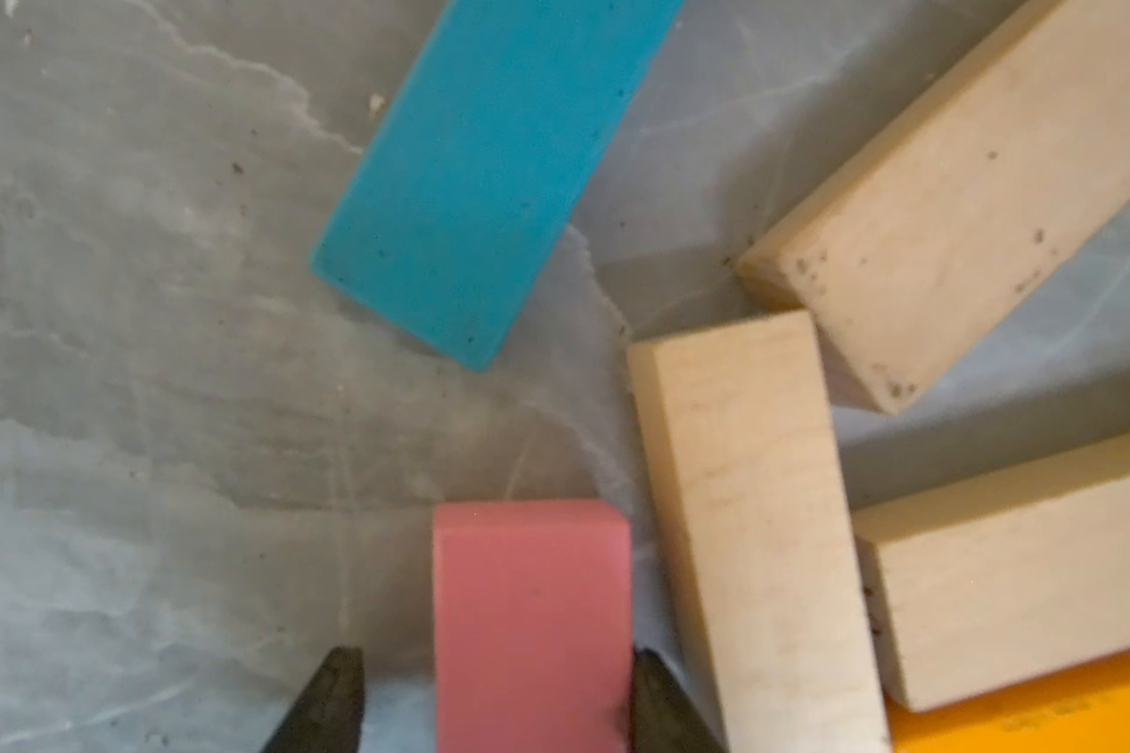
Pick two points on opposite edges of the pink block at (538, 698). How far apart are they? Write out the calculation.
Physical span: about 2.7 cm
Edge pixels: (437, 700), (628, 697)
Span in the image = sqrt((628 - 437)^2 + (700 - 697)^2) = 191 px
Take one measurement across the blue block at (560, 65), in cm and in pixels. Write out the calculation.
Physical span: about 2.9 cm
Edge pixels: (448, 5), (628, 101)
Span in the image = sqrt((628 - 448)^2 + (101 - 5)^2) = 204 px
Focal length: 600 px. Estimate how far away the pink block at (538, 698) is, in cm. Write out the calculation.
Distance from the camera = focal length * physical span / span in the image = 600 * 2.7 / 191 = 8.5 cm
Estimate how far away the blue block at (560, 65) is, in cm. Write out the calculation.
Distance from the camera = focal length * physical span / span in the image = 600 * 2.9 / 204 = 8.5 cm
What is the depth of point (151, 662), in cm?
9.5
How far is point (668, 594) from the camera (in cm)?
10.2
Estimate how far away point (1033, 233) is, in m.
0.091
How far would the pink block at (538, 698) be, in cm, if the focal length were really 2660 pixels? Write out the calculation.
Distance from the camera = focal length * physical span / span in the image = 2660 * 2.7 / 191 = 37.6 cm
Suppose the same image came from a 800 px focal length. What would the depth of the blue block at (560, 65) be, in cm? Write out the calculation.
Distance from the camera = focal length * physical span / span in the image = 800 * 2.9 / 204 = 11.4 cm
